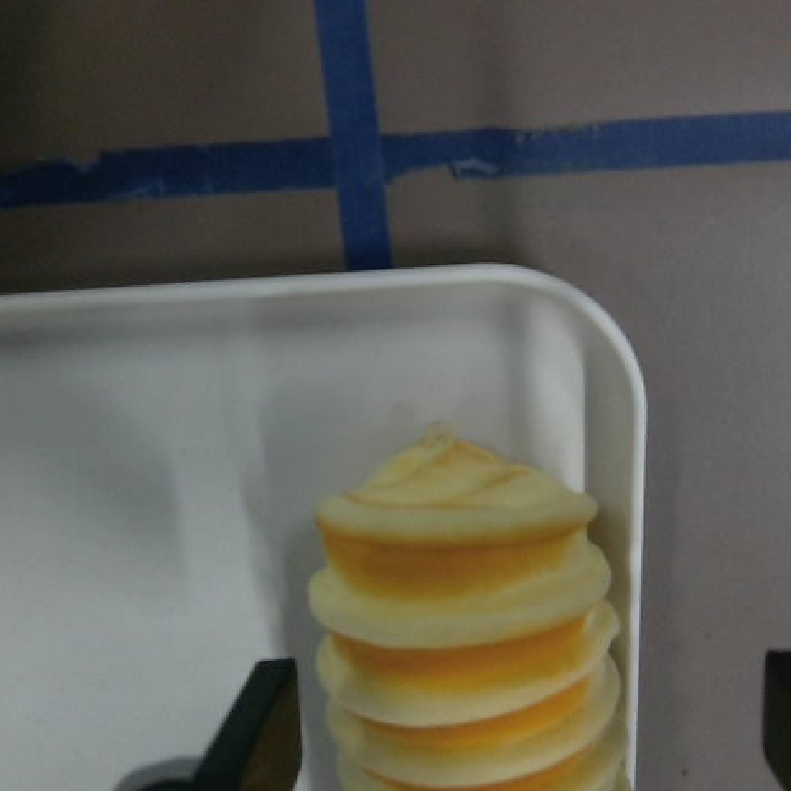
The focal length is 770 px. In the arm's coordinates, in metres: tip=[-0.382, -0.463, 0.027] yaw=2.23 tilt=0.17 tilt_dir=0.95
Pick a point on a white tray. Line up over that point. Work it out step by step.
White tray: pixel (142, 440)
Where the gripper would land: (526, 671)
Offset right in the image ~ -0.083 m
Offset up in the image ~ 0.044 m
Image right, in the arm's axes = (cos(yaw), sin(yaw)) = (cos(2.23), sin(2.23)) = (-0.612, 0.790)
Image up, in the arm's axes = (-sin(yaw), cos(yaw)) = (-0.790, -0.612)
Move = offset right * image right + offset up * image up = -0.083 * (-0.612, 0.790) + 0.044 * (-0.790, -0.612) = (0.016, -0.092) m
Goal = tip + move = (-0.382, -0.463) + (0.016, -0.092) = (-0.366, -0.555) m
Length of the move = sqrt(0.016**2 + (-0.092)**2) = 0.093 m
Lined up to begin with (within 0.02 m)? 0.093 >= 0.02, so no
